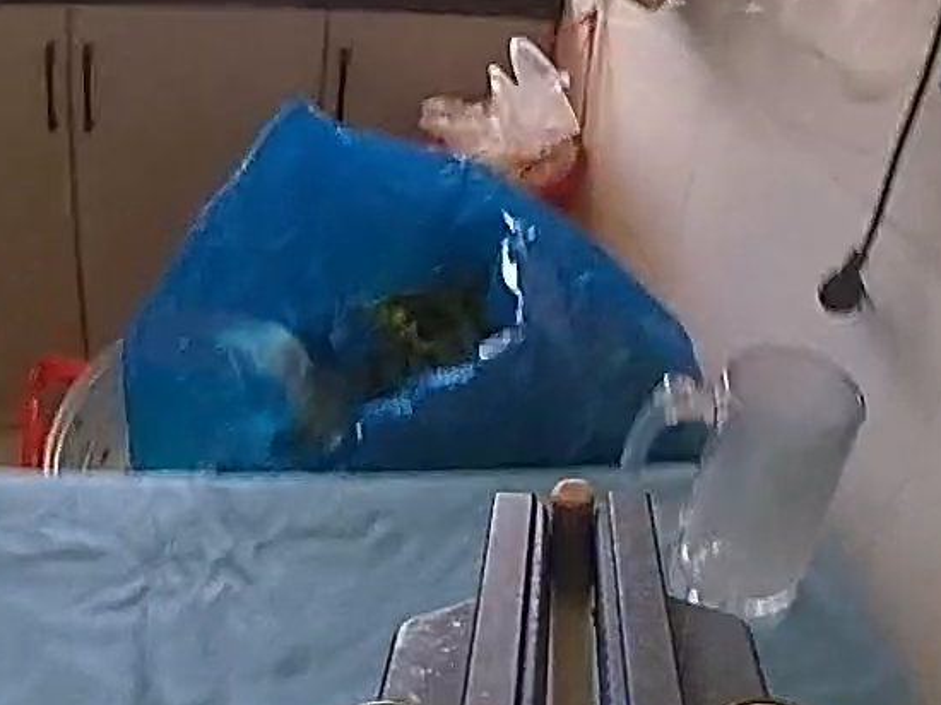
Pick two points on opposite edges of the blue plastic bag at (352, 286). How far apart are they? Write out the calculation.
Physical size ≈ 40.3 cm
Endpoints: (158, 286), (640, 286)
Size in pixels = 640 - 158 = 482 px
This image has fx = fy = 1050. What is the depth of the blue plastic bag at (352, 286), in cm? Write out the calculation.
Depth = focal length × physical size / size in pixels = 1050 × 40.3 / 482 = 87.8 cm
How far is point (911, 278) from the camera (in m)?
0.75
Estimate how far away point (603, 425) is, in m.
0.80
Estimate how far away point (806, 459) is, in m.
0.54
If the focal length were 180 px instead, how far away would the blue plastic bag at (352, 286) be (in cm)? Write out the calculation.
Depth = focal length × physical size / size in pixels = 180 × 40.3 / 482 = 15.0 cm
